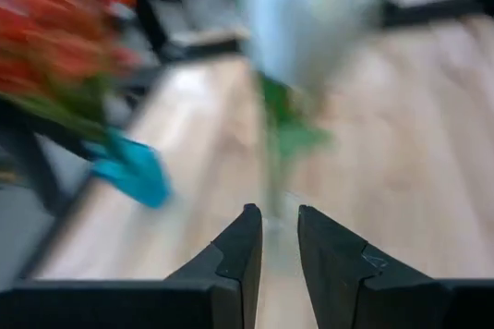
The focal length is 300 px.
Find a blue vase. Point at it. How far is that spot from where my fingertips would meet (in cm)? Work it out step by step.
Where the fingertips would meet: pixel (280, 217), depth ≈ 11.0 cm
Blue vase: pixel (127, 166), depth ≈ 41.3 cm
Forward = object depth - fingertip depth = 41.3 - 11.0 = 30.3 cm
Right of the fingertips ≈ -18.3 cm
Down from the fingertips ≈ -1.7 cm
Distance = sqrt(forward^2 + right^2 + down^2) = sqrt(30.3^2 + (-18.3)^2 + (-1.7)^2) = 35.4 cm
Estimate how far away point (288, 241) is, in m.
0.371
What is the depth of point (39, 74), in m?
0.265
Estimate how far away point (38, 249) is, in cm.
45.9
